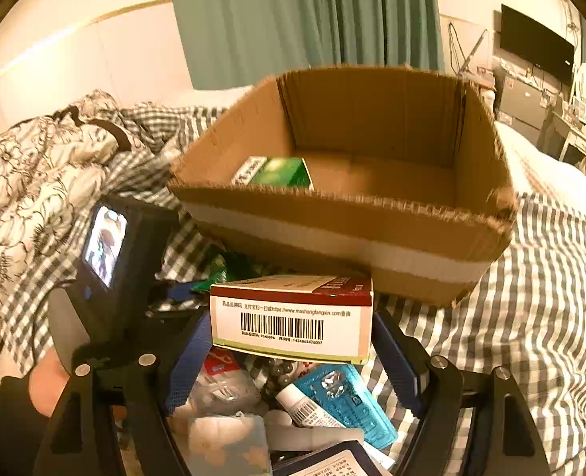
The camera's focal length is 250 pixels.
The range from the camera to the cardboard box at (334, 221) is 15cm.
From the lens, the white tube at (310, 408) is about 15cm away.
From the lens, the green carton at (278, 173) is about 26cm away.
